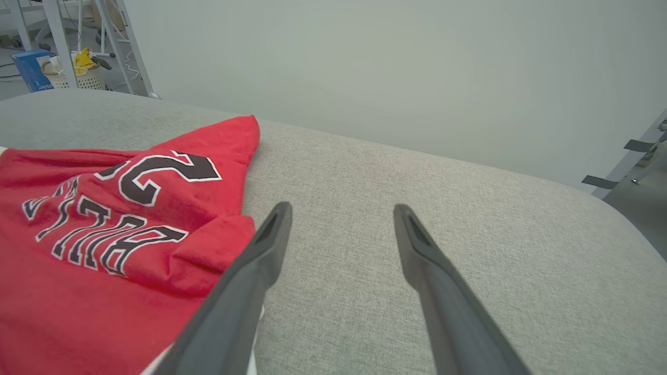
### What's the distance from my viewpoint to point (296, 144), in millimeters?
Estimated at 367 mm.

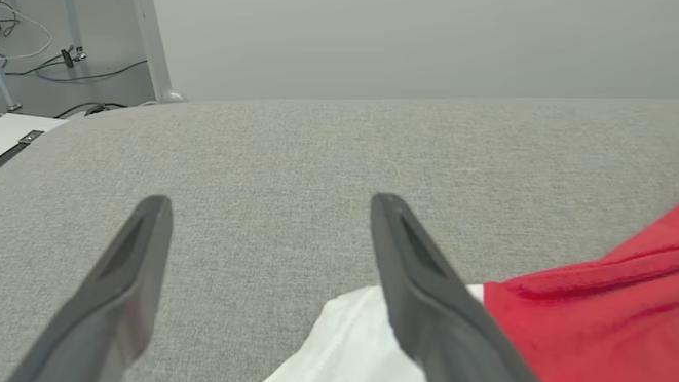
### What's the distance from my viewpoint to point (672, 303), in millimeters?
Estimated at 238 mm.

